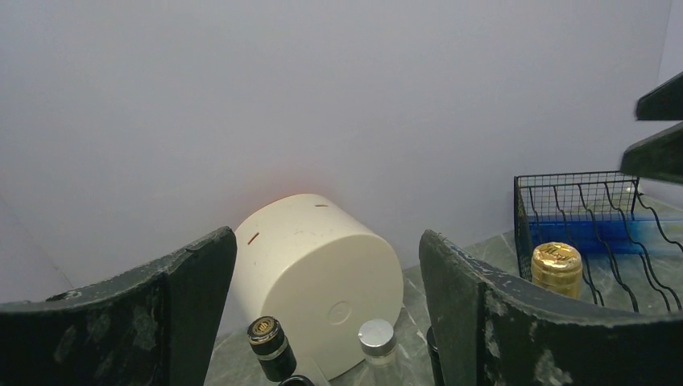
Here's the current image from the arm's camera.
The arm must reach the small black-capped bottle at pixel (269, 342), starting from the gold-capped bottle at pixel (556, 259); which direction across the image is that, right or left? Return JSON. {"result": "left"}
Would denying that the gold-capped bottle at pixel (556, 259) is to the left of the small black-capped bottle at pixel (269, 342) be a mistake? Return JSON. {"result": "no"}
